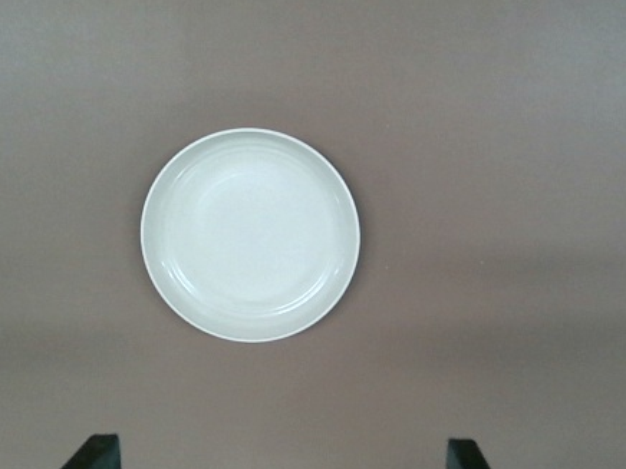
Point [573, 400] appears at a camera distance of 56.3 cm.
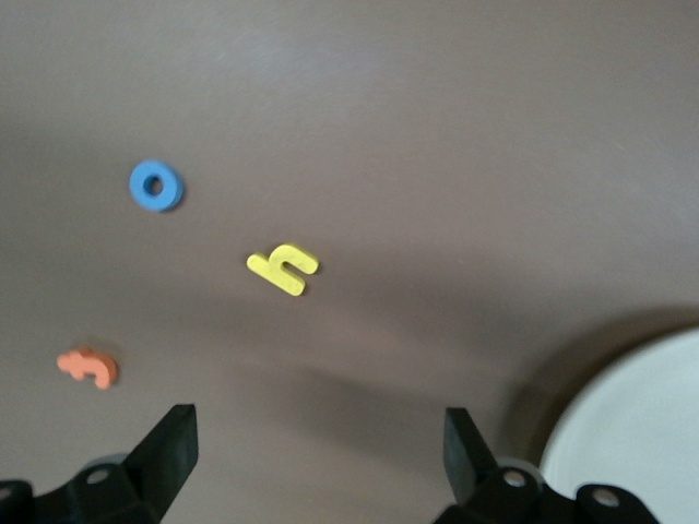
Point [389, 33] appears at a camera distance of 20.7 cm.
